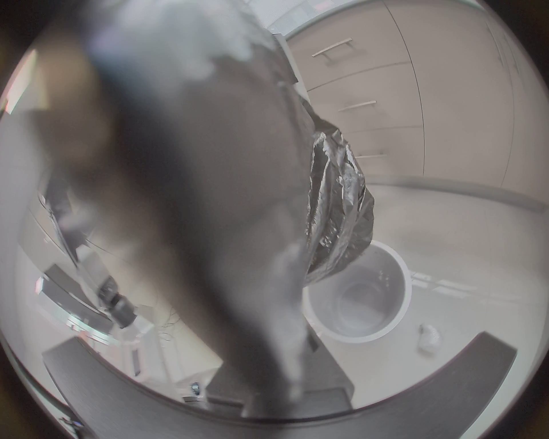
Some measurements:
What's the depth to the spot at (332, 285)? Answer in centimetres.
42.5 cm.
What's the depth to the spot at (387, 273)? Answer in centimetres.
31.2 cm.
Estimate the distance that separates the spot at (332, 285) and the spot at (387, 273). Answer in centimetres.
16.9 cm.
